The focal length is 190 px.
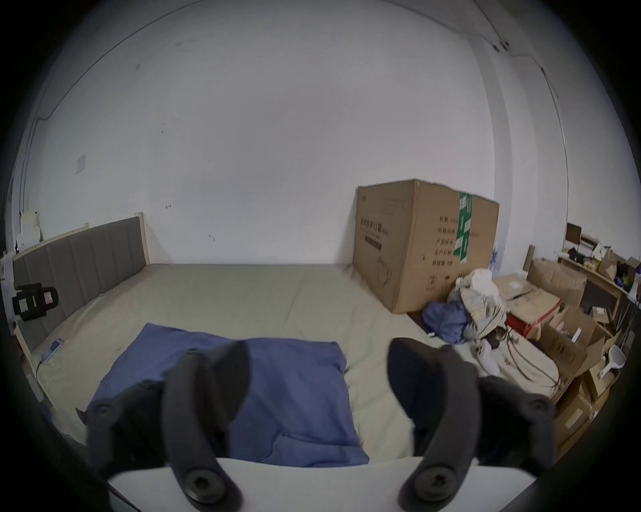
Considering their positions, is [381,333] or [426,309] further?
[426,309]

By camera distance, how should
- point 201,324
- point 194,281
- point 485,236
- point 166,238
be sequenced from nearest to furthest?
point 201,324 < point 485,236 < point 194,281 < point 166,238

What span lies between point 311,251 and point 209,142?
982mm

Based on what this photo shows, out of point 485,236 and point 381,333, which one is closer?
point 381,333

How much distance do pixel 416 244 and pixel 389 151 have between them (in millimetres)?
809

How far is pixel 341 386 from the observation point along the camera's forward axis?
1.166ft

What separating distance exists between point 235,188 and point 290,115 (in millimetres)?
564

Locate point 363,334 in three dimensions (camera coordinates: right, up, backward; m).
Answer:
(0.135, -0.248, -0.562)

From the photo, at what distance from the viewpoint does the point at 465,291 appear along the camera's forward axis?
554 millimetres

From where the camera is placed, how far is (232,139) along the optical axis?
0.934 metres

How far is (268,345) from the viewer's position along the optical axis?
0.451 m

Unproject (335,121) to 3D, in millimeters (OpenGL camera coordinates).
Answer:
(93, 837, -977)

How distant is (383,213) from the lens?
79.2cm

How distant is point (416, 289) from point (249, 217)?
3.228 ft

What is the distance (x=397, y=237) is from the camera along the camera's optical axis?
26.39 inches

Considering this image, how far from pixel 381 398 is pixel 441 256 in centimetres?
54.1

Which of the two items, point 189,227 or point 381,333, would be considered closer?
point 381,333

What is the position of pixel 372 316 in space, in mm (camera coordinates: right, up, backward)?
(192, -221, -662)

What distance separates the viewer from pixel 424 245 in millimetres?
607

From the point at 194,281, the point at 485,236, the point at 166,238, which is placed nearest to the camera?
the point at 485,236

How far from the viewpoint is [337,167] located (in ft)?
3.520

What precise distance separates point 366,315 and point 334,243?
2.071ft

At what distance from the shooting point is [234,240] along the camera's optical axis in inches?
44.13
